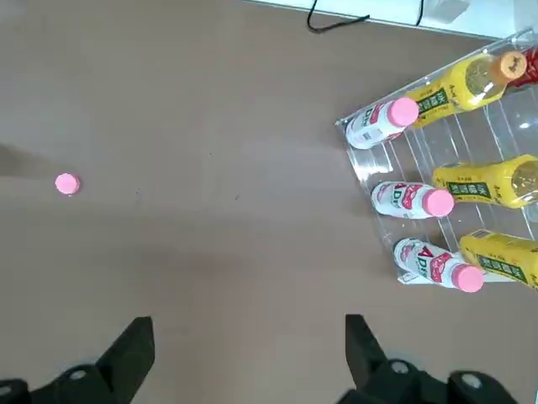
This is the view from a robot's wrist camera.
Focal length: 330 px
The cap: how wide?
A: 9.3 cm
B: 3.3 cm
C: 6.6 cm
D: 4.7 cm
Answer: D: 4.7 cm
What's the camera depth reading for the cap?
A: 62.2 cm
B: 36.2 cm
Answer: A: 62.2 cm
